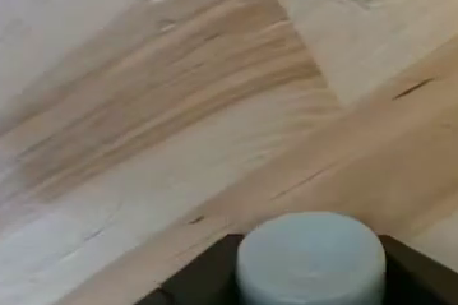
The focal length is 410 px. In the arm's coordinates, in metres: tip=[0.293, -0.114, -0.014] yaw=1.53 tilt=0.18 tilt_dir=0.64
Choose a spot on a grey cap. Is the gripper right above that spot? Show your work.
Grey cap: pixel (309, 280)
Spot straight below the gripper: (309, 251)
Error right in the picture ≈ -0.006 m
Error up in the picture ≈ 0.013 m (as if seen from straight overhead; perspective puts the point's pixel below the landing spot)
Picture right, in the arm's axes = (cos(yaw), sin(yaw)) = (cos(1.53), sin(1.53)) = (0.041, 0.999)
Picture up, in the arm's axes = (-sin(yaw), cos(yaw)) = (-0.999, 0.041)
Move = error right · picture right + error up · picture up = -0.006 · (0.041, 0.999) + 0.013 · (-0.999, 0.041) = (-0.013, -0.005) m
New position = tip + move = (0.293, -0.114) + (-0.013, -0.005) = (0.280, -0.119) m
Distance to move = √((-0.013)² + (-0.005)²) = 0.014 m
Lined up (within 0.02 m)? 0.014 < 0.02, so yes
